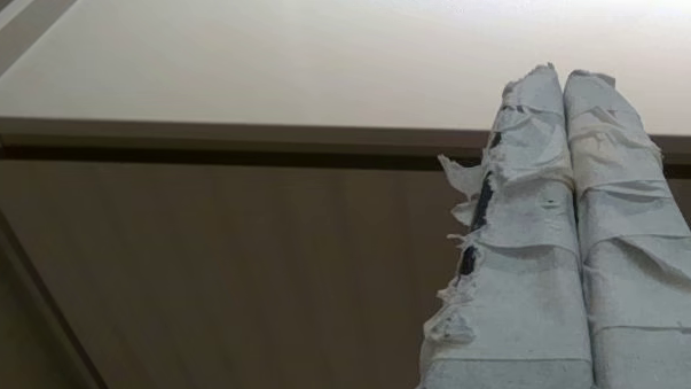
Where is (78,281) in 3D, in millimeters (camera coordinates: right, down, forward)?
(-208, 68, 660)

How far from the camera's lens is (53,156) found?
0.569 meters

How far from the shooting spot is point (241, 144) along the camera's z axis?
535 mm

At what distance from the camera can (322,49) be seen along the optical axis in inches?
22.65

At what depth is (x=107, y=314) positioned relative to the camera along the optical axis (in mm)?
688

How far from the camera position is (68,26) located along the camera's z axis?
25.15 inches

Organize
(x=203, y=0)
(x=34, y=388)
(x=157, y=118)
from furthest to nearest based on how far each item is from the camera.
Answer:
(x=34, y=388) > (x=203, y=0) > (x=157, y=118)

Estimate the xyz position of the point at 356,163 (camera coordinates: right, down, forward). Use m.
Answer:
(0.009, -0.021, 0.521)

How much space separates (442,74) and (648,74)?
0.485ft

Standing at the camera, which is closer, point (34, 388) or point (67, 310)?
point (67, 310)

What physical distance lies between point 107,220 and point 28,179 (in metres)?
0.059

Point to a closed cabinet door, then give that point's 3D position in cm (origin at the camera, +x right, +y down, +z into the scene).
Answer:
(281, 318), at (-4.9, 10.1, 65.0)

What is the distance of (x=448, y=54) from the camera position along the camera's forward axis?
55.2 centimetres

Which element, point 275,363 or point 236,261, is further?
point 275,363

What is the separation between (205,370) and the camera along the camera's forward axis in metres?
0.721

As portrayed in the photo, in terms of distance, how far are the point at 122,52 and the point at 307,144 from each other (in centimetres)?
18.1

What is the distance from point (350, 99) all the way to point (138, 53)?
179mm

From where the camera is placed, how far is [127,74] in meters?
0.577
